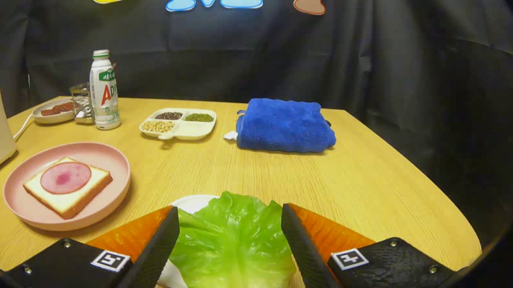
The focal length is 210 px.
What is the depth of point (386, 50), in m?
0.606
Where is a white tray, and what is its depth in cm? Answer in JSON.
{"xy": [188, 130], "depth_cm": 45.0}
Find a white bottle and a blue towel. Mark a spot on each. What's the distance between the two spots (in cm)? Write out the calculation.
White bottle: at (101, 78), depth ≈ 40.8 cm
Blue towel: at (280, 125), depth ≈ 39.9 cm
Difference in the image plane ≈ 40.9 cm
Depth difference = 40.8 - 39.9 = 0.9 cm
Straight-line distance = sqrt(difference in the image plane^2 + depth difference^2) = sqrt(40.9^2 + 0.9^2) = 40.9 cm
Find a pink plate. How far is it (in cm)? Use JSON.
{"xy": [95, 154], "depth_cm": 31.5}
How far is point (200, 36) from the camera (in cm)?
73.0
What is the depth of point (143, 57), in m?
0.750
